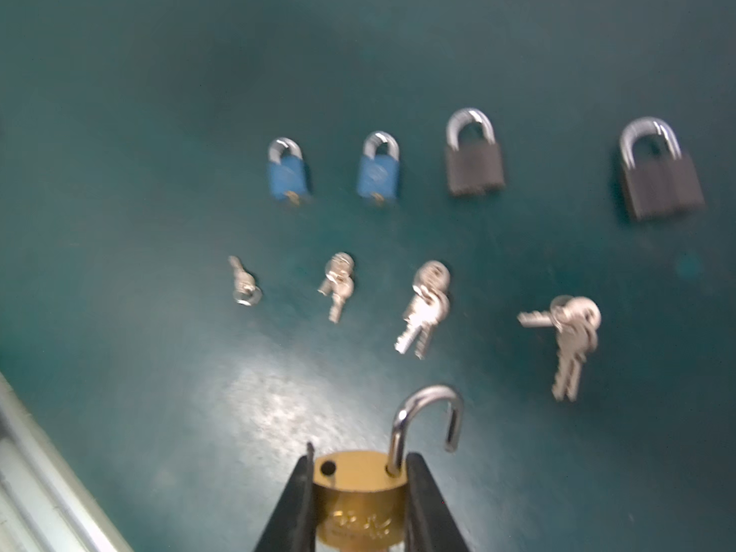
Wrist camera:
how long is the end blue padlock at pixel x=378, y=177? 4.8 cm
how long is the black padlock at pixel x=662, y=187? 5.5 cm
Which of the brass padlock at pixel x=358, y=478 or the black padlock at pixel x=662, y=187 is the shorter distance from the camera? the brass padlock
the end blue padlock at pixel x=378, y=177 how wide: 2.6 cm
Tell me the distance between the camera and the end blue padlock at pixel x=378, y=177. 22.4 cm
